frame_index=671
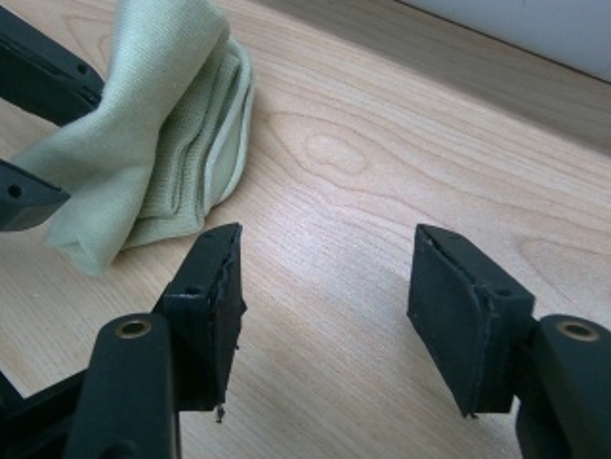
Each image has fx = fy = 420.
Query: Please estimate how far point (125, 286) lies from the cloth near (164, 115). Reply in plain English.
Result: About 2.4 inches apart.
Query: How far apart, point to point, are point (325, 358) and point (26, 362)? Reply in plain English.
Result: ~4.2 inches
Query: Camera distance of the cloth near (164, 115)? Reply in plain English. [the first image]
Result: It's about 5.2 inches away.
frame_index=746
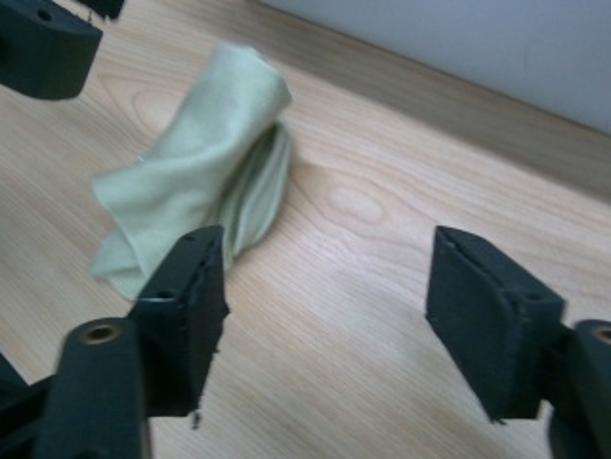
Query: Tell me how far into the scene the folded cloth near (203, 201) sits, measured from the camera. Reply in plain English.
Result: Maybe 5.7 inches.
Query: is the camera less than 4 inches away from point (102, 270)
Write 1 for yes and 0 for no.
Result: 0
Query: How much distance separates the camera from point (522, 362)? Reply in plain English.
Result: 2.8 inches.
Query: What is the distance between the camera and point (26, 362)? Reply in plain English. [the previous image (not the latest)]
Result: About 5.6 inches from the camera.
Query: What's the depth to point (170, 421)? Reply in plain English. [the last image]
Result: 5.7 inches or so.
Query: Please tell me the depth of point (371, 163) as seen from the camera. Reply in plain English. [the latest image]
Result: 6.6 inches.
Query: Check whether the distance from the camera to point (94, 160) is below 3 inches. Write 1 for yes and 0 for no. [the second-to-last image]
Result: 0
